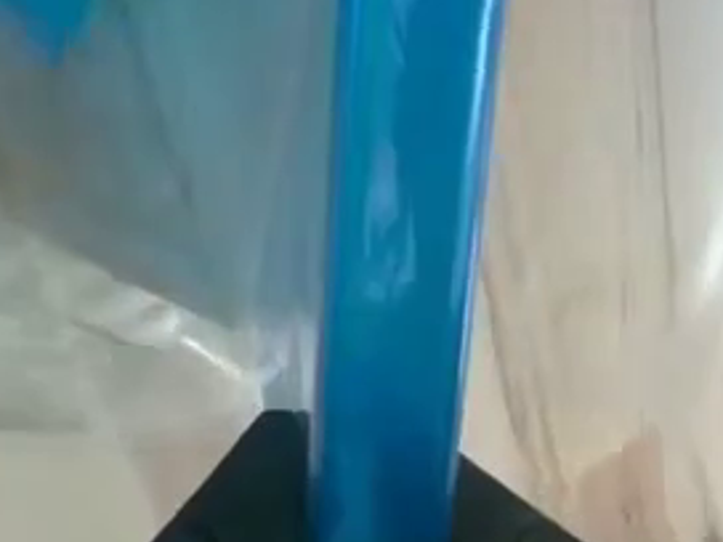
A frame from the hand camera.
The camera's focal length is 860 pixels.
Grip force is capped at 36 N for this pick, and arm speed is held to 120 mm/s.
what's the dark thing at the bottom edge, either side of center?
probably part of the gripper
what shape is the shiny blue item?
long, straight and narrow
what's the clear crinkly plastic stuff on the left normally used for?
Clear plastic like that is normally used for wrapping or packaging things.
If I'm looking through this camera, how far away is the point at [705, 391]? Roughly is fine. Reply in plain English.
The camera's distance to the point at [705, 391] comes out to 13 inches.
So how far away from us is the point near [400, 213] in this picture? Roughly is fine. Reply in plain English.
From where the picture was taken, the point near [400, 213] is about 3 inches away.
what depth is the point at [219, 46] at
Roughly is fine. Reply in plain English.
The point at [219, 46] sits 8 inches from the camera.
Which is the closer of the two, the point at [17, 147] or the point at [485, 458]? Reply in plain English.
Between the point at [17, 147] and the point at [485, 458], the lens is nearest to the point at [17, 147].
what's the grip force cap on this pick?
The grip force is capped at 36 N.
